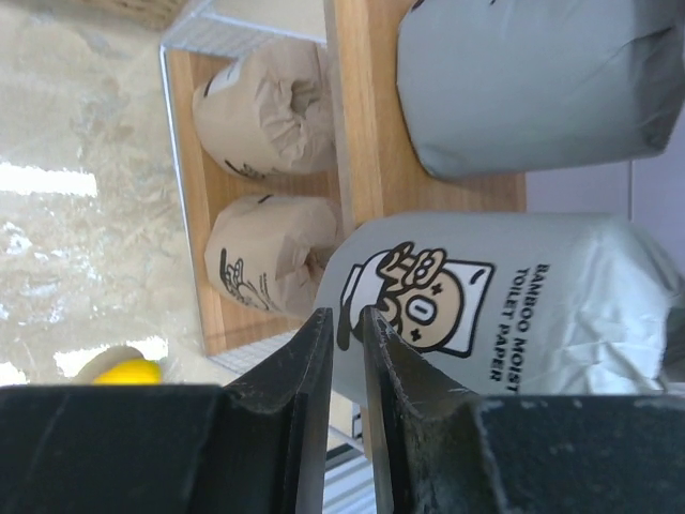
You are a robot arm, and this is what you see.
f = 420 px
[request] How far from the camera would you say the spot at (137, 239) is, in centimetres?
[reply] 38 cm
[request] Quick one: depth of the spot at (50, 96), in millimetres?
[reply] 329 mm
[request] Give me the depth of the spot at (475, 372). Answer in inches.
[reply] 5 in
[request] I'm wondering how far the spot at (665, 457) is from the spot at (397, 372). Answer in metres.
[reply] 0.06 m
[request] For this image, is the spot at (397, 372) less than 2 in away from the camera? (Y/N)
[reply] N
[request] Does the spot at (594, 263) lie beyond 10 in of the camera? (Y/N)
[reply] N
